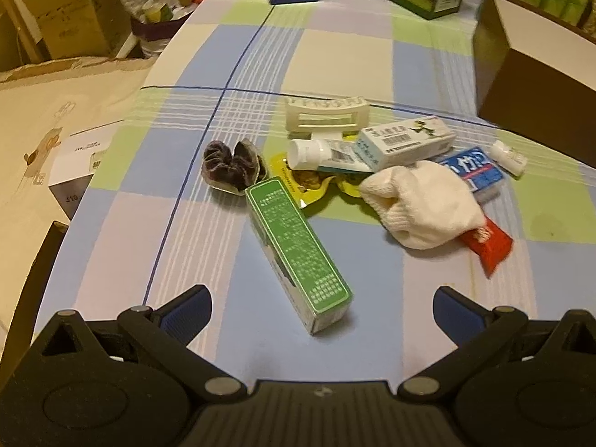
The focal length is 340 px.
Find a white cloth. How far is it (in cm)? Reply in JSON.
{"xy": [423, 203], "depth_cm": 27.1}
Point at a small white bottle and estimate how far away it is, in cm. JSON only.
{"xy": [502, 153], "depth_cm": 36.3}
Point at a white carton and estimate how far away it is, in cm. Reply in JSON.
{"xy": [80, 153], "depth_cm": 43.1}
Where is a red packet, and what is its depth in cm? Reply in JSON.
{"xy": [489, 241], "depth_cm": 29.3}
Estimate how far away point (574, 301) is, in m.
0.284
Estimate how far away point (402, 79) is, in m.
0.451
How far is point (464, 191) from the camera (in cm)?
28.9
